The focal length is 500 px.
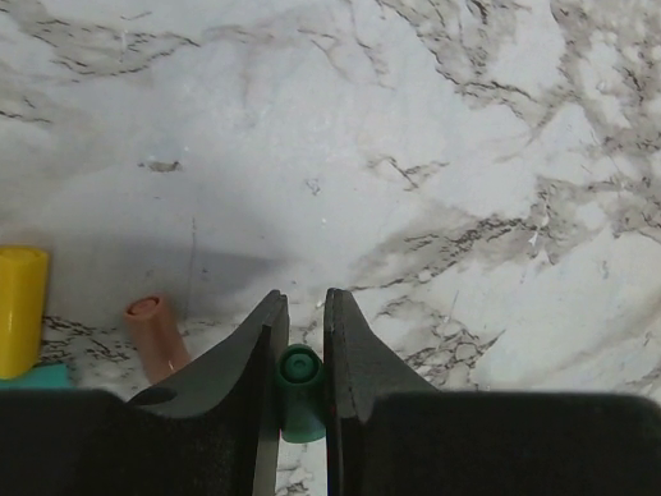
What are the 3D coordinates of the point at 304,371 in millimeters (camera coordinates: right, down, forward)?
(-6, 31, 125)

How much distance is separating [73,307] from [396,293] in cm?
10.9

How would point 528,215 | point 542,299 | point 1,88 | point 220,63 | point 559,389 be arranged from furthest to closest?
point 559,389, point 542,299, point 528,215, point 220,63, point 1,88

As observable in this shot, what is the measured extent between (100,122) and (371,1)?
0.085 meters

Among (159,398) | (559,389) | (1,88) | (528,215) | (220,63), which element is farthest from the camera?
(559,389)

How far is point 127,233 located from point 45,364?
0.138ft

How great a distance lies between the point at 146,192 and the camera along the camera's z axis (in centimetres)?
13.5

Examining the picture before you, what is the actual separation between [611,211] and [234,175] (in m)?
0.189

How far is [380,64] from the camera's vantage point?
6.17 inches

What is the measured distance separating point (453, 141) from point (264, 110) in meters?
0.073

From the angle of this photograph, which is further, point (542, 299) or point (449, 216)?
point (542, 299)

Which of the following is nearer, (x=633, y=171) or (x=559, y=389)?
(x=633, y=171)

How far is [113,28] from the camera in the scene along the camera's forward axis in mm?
119

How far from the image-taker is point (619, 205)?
0.241 metres

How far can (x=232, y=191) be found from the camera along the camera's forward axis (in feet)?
0.480

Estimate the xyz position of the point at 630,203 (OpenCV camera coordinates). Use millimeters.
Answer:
(149, -22, 246)

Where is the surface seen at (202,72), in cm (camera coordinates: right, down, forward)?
(-3.4, -4.7, 13.2)

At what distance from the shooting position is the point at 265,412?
0.297ft

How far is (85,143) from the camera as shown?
124 mm

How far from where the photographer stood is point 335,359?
9.3 centimetres

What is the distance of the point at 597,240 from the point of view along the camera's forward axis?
241 millimetres

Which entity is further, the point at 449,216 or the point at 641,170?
the point at 641,170

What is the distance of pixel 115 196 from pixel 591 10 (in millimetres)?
189
